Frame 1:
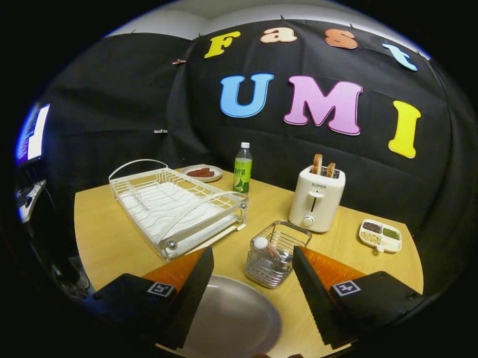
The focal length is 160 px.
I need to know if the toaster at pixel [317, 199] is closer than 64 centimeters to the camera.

yes

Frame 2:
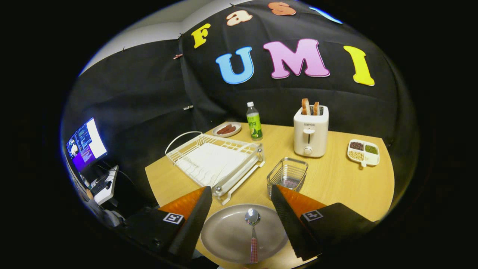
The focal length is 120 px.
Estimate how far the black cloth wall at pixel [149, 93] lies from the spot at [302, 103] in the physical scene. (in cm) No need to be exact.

109

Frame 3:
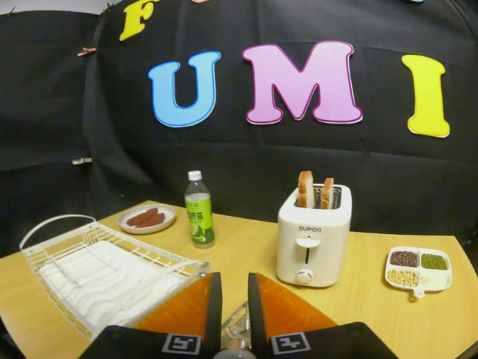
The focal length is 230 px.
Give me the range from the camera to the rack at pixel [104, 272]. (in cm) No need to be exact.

41

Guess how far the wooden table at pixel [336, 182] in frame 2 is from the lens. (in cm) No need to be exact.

26

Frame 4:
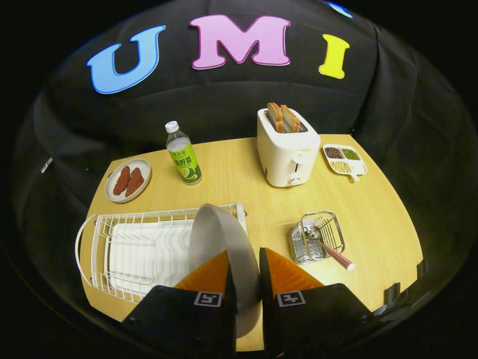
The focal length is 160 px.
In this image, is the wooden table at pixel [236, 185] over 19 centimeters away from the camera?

yes

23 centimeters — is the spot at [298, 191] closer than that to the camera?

no

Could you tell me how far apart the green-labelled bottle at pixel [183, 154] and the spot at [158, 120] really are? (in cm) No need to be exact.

29

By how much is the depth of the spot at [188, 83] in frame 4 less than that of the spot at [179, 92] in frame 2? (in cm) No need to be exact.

51

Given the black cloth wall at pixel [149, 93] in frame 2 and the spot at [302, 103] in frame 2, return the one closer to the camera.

spot at [302, 103] in frame 2

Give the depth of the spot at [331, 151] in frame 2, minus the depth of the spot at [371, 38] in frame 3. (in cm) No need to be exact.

-8

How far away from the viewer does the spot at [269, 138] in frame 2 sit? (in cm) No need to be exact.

60

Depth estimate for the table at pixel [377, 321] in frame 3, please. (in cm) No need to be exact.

24

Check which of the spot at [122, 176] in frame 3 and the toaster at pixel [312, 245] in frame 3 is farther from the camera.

spot at [122, 176] in frame 3

